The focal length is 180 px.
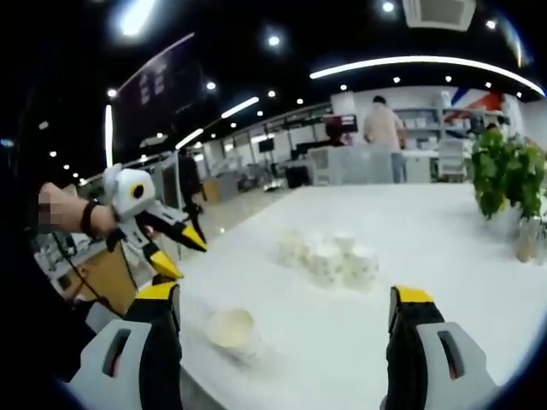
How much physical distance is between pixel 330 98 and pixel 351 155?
14.562 ft

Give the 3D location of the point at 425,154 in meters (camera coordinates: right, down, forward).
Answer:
(2.138, -0.809, 2.015)

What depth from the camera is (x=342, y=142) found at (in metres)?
2.852

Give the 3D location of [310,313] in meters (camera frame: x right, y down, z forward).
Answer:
(0.053, 0.199, 0.297)

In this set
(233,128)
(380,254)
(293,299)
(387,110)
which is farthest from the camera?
(233,128)

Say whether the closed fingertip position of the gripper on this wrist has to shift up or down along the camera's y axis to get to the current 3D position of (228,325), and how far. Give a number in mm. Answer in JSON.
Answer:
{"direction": "down", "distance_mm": 111}

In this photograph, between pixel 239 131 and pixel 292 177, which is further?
pixel 239 131

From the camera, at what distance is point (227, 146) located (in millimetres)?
5288

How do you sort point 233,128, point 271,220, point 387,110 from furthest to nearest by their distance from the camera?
point 233,128
point 387,110
point 271,220

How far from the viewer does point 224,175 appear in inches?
192.07

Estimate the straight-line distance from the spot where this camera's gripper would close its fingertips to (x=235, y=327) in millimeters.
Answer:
154

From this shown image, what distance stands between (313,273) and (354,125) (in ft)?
9.922

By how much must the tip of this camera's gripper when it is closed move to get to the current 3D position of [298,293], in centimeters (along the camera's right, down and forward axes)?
(2.3, 12.8, 23.0)

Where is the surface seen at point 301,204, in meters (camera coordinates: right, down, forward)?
(0.098, -0.018, 0.958)

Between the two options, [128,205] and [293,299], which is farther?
[293,299]

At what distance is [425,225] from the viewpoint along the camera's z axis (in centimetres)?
46.5

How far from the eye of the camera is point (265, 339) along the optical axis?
0.838ft

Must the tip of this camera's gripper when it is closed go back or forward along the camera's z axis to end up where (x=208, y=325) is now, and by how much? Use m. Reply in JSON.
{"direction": "forward", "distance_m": 0.082}

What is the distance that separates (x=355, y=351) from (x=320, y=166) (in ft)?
7.477

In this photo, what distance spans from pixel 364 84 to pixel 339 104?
100.2 cm

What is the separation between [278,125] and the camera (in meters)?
5.119

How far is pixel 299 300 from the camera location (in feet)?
1.111

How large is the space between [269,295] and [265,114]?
5654mm

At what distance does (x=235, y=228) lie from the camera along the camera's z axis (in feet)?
2.664

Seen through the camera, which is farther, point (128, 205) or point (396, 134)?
point (396, 134)

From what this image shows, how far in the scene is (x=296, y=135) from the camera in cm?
503.5

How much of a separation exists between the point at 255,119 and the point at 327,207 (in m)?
5.225
